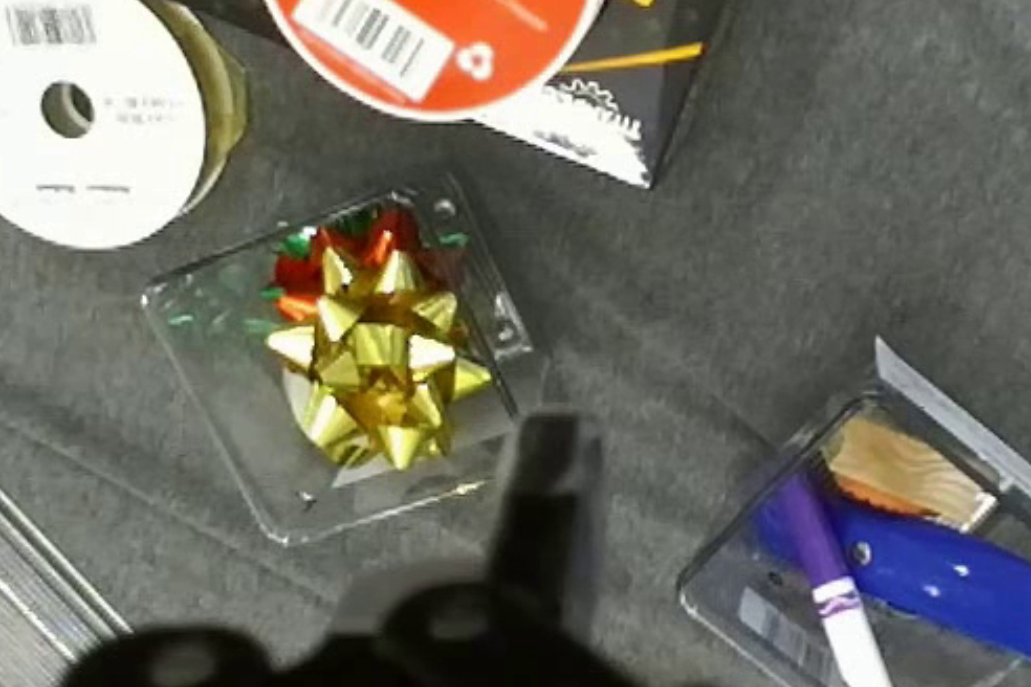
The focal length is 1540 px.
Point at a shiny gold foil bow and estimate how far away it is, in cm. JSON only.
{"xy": [380, 371], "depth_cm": 47.7}
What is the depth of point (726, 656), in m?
0.599
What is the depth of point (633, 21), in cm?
46.8
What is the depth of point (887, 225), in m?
0.538
